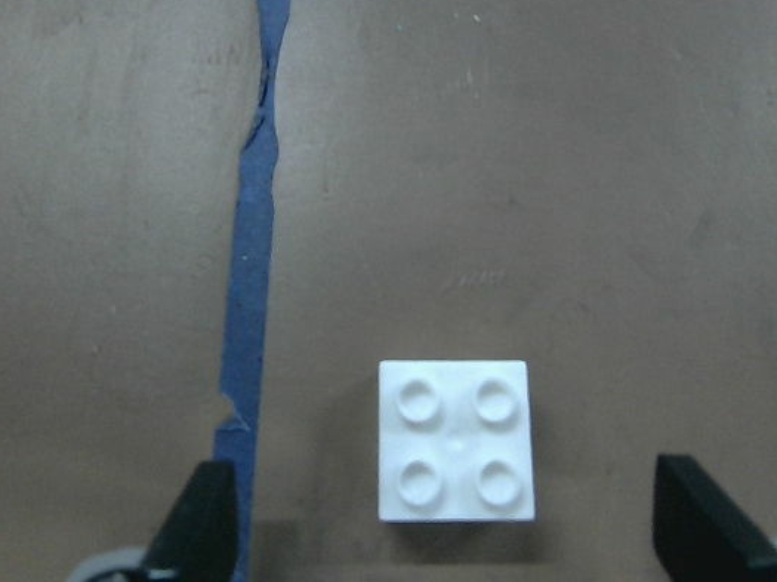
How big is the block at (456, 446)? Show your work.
Real size ≈ 3.2 cm
Edge pixels: (456, 360), (456, 520)
Apparent size = 520 − 360 = 160 px
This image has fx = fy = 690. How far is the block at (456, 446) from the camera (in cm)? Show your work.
Depth = focal length × real size ÷ apparent size = 690 × 3.2 ÷ 160 = 13.8 cm
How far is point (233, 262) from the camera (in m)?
0.172
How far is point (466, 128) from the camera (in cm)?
18.2
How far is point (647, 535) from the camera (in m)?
0.155
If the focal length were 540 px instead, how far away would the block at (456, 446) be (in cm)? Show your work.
Depth = focal length × real size ÷ apparent size = 540 × 3.2 ÷ 160 = 10.8 cm
